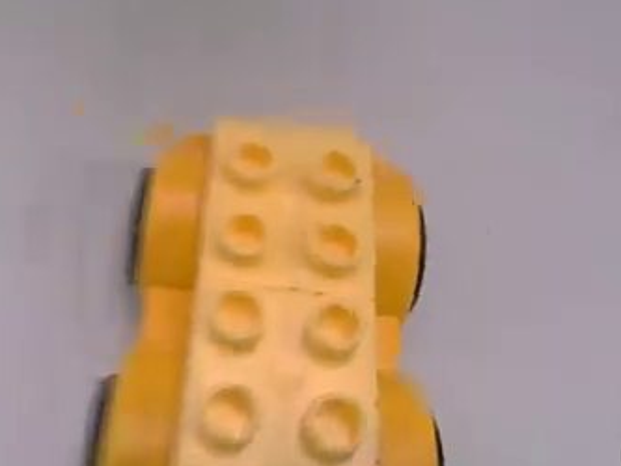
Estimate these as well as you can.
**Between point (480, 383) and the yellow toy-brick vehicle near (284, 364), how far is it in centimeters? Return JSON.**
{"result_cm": 6.5}

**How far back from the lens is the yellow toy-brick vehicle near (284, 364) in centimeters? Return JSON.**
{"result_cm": 11.7}

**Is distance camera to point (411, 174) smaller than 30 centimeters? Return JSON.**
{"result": true}

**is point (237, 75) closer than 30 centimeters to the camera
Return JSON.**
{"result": true}

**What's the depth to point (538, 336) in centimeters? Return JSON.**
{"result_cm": 17.5}

